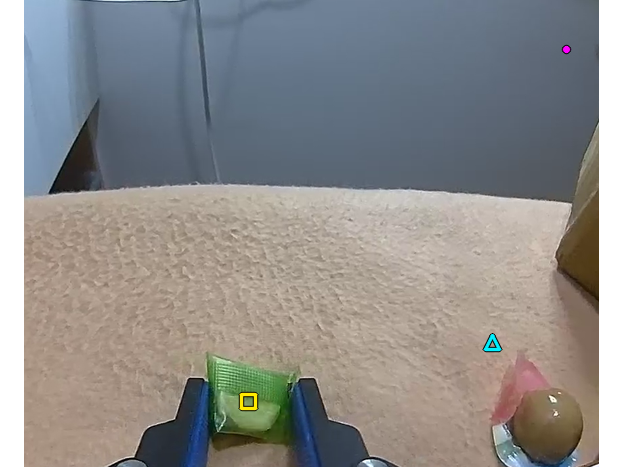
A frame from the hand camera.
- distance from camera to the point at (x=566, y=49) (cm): 55.9
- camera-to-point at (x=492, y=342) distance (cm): 14.9
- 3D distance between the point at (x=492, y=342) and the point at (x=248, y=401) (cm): 9.8
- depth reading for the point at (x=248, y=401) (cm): 11.0
